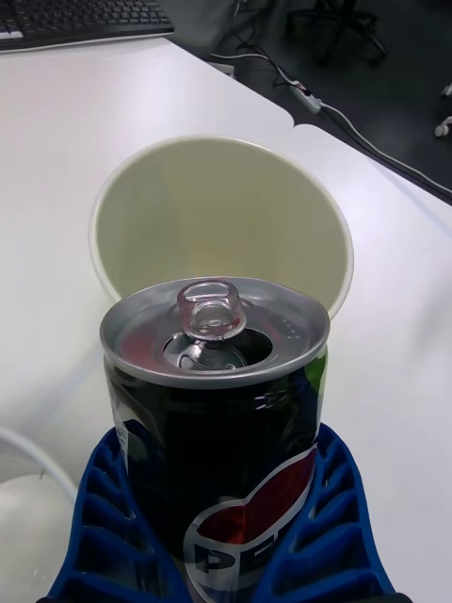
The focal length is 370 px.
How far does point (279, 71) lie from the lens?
83.14 inches

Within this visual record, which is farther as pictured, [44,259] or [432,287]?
[432,287]

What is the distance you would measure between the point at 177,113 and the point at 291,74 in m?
1.832

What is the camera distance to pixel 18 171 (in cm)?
54.8

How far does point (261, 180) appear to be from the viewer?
355mm

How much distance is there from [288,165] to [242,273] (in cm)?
16.1

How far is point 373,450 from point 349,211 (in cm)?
37.6

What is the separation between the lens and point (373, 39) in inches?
87.51

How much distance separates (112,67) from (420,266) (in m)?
0.656

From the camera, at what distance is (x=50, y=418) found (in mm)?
415

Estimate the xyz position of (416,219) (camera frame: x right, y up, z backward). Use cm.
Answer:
(33.3, 14.6, -63.7)

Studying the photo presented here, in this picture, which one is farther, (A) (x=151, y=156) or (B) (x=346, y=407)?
(B) (x=346, y=407)

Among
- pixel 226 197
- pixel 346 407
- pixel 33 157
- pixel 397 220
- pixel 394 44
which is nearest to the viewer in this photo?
pixel 226 197

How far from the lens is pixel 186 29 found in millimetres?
1423

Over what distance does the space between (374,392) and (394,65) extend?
2572 millimetres

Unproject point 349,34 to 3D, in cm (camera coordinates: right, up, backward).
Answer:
(81.5, 175.1, -238.3)

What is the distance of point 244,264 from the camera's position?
450 mm

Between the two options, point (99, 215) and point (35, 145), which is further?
point (35, 145)

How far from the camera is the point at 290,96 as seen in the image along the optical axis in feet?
6.739

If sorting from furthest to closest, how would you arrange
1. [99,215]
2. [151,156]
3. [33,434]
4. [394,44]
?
[394,44] > [33,434] > [151,156] > [99,215]

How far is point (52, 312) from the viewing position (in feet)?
1.530

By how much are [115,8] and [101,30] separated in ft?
0.280

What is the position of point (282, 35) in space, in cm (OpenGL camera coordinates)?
(36.6, 168.0, -229.6)
